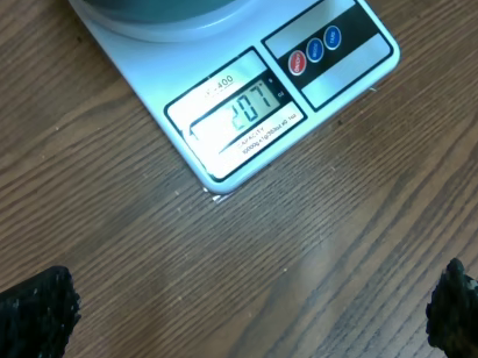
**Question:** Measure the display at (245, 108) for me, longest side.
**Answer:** Roughly 0.051 m.

